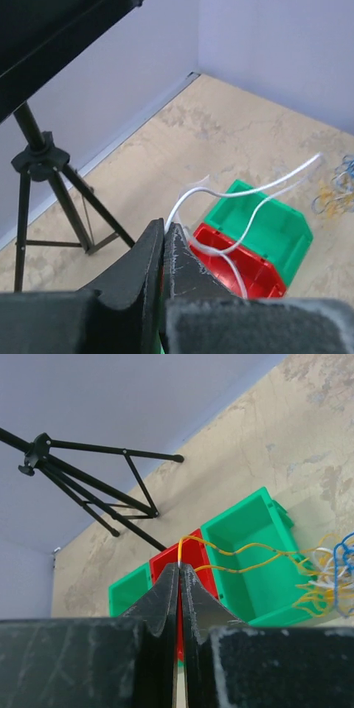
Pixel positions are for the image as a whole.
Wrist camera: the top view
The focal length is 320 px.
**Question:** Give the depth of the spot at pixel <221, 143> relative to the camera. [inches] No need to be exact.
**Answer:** Approx. 32 in

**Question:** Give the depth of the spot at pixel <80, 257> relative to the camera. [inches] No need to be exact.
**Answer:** Approx. 25 in

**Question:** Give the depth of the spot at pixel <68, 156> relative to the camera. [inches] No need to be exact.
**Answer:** Approx. 16 in

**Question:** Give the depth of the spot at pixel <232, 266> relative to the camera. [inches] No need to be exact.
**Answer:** Approx. 24 in

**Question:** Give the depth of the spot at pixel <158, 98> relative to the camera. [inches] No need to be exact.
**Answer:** Approx. 36 in

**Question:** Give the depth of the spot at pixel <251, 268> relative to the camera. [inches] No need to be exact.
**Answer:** Approx. 22 in

